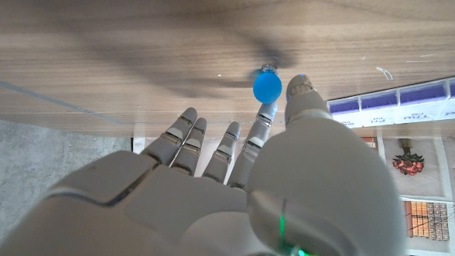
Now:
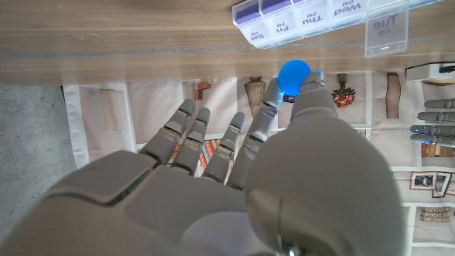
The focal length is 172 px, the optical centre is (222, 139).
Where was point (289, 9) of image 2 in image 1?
[392, 109]
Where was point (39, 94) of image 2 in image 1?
[113, 143]
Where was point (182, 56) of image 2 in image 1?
[250, 124]
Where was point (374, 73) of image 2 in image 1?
[446, 140]
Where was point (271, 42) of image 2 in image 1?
[358, 127]
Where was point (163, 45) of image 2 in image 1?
[241, 119]
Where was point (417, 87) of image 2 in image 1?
out of view
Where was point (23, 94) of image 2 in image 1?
[103, 144]
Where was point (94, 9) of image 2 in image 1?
[207, 103]
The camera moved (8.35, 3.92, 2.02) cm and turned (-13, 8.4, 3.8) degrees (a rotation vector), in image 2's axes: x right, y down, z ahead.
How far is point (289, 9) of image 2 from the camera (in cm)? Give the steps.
Same point in image 1: (392, 109)
Lens distortion: small, but non-square pixels can throw off triangulation
Estimated depth ≈ 17.8 cm
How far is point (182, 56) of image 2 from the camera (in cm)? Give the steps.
Same point in image 1: (250, 124)
Lens distortion: small, but non-square pixels can throw off triangulation
Estimated depth ≈ 35.2 cm
